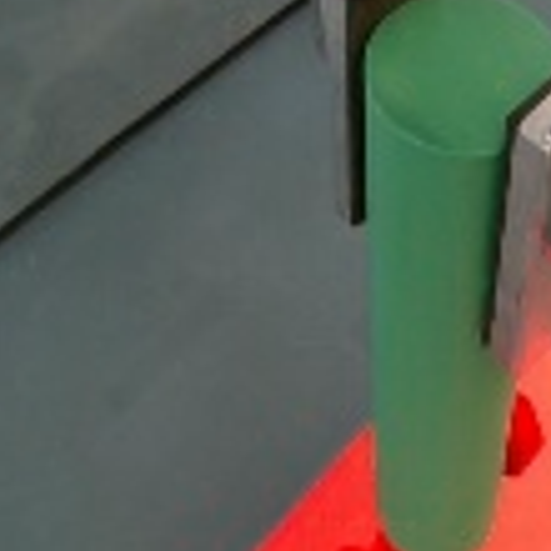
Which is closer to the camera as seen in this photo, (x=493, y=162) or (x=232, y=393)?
(x=493, y=162)

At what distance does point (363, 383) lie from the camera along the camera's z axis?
0.393 metres

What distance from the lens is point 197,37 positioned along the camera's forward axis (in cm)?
51.7

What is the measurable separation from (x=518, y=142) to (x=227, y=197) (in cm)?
36.0

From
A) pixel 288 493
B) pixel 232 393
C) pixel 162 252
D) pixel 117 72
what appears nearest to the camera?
pixel 288 493

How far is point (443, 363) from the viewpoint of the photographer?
0.488 feet

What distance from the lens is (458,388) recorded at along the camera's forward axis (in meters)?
0.152

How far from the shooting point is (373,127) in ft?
0.435

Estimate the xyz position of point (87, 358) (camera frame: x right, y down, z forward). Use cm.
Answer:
(-9.4, 3.3, 41.9)

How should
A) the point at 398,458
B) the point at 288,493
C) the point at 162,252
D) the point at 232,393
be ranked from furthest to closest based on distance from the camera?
the point at 162,252 → the point at 232,393 → the point at 288,493 → the point at 398,458

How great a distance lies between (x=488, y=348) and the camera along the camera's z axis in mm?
147

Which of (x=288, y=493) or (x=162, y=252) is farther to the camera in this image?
(x=162, y=252)

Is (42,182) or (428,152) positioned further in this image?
(42,182)

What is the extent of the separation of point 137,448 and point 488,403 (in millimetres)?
258

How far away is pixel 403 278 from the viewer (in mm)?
141

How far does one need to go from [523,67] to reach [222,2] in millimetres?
414

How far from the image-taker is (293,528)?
11.86 inches

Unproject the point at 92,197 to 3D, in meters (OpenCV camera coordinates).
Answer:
(-0.102, -0.032, 0.478)

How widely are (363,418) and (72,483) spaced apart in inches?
5.47

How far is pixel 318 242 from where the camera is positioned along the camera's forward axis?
0.443 m

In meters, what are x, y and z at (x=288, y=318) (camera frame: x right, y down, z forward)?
(0.007, 0.017, 0.418)

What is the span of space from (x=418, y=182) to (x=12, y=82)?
38.5 centimetres

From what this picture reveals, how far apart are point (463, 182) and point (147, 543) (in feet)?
0.891
